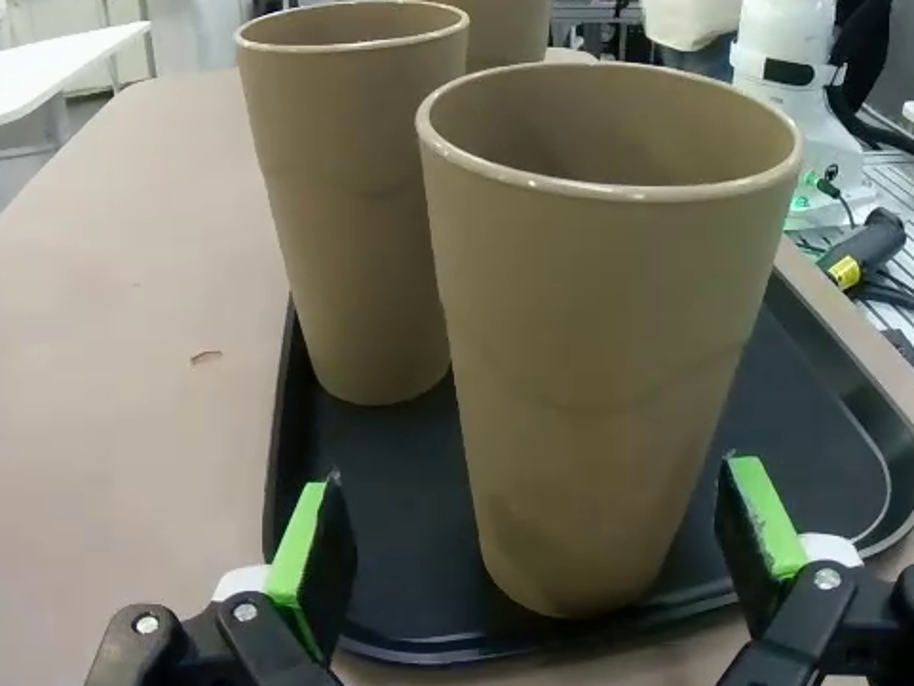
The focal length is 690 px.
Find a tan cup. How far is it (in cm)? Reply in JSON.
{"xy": [339, 76], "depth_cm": 20.5}
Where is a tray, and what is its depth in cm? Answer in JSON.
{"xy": [802, 409], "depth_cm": 29.3}
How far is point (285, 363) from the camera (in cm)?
28.7
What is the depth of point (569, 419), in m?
0.148
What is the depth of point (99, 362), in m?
0.304
